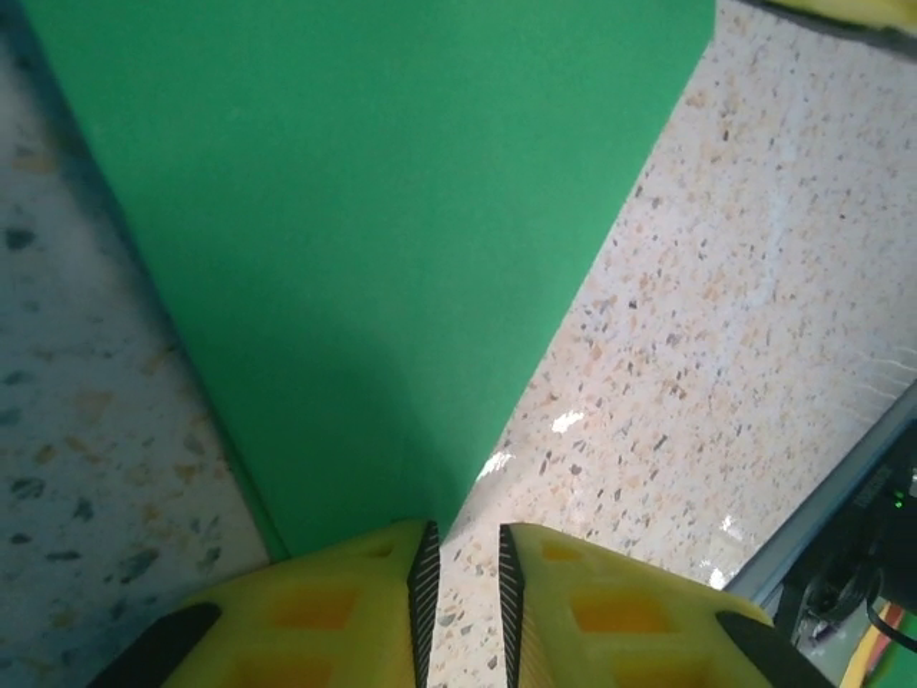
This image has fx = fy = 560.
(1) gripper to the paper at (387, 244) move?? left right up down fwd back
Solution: Left 1.0 cm, up 5.2 cm, forward 0.1 cm.
